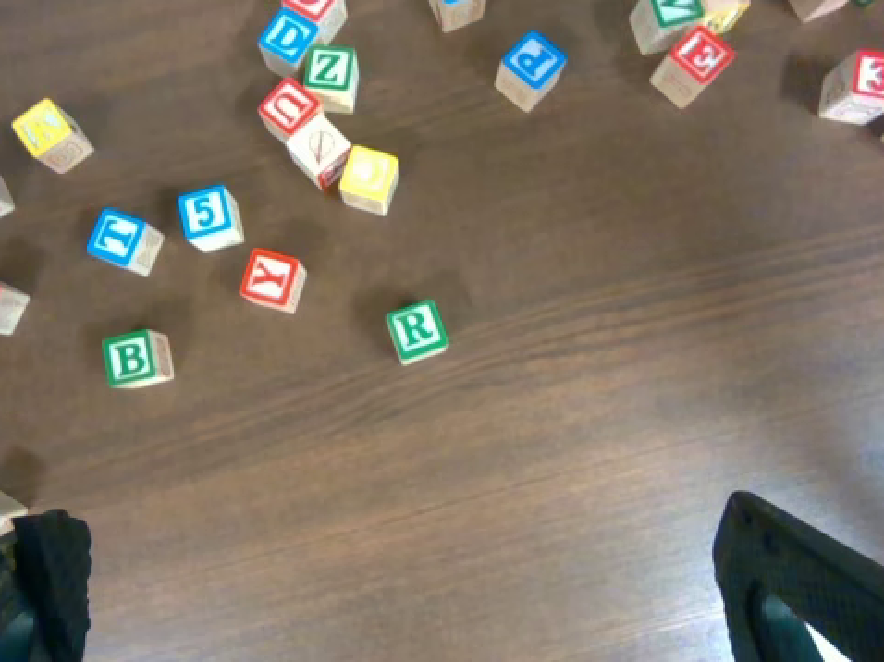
(1) Would you mind estimating how wide the yellow-faced cube at pixel [372, 165] is?
Solution: 3.3 cm.
(2) If I'm looking through this camera, how far away is the yellow-faced cube at pixel [372, 165]?
Solution: 37.2 cm.
